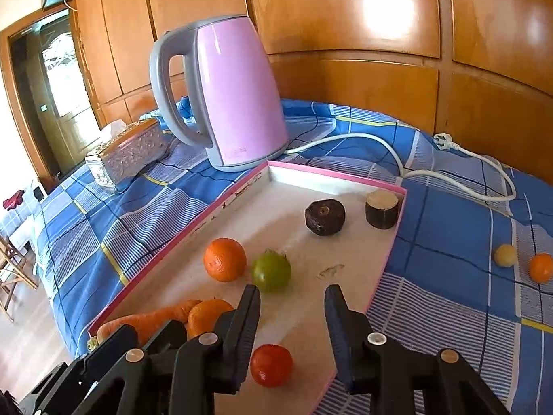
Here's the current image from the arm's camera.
Query: Can you estimate how wide the small orange fruit at 224,259 actually is, in mm? Roughly is fine. Return JSON.
Result: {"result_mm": 38}
Query: how far the small orange fruit at 224,259 from the small yellow fruit at 504,255
(in mm) Roughly is fine. Return JSON.
Result: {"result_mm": 282}
Query: what is distance of the small orange fruit at 224,259 to the camera
(in mm) Roughly is fine. Return JSON.
Result: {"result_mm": 202}
Query: Depth-wise, the small yellow fruit at 504,255 or the orange tomato at 271,363: which comes first? Return JSON.
Result: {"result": "orange tomato"}
